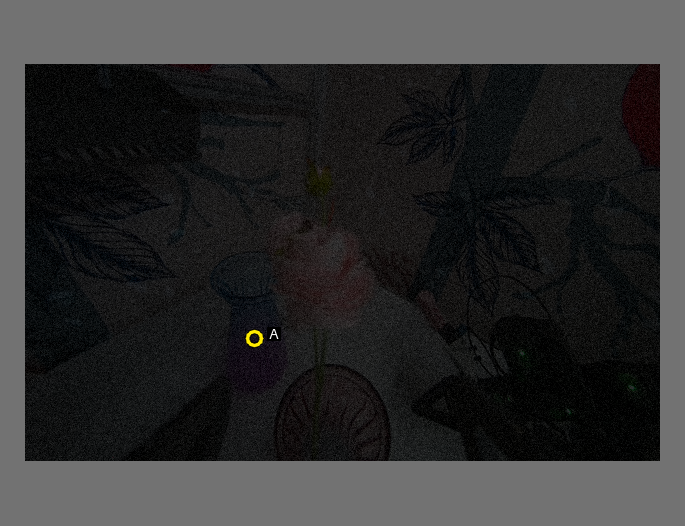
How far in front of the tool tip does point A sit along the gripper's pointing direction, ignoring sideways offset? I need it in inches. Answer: 7.7 inches.
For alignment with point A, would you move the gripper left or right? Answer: Left.
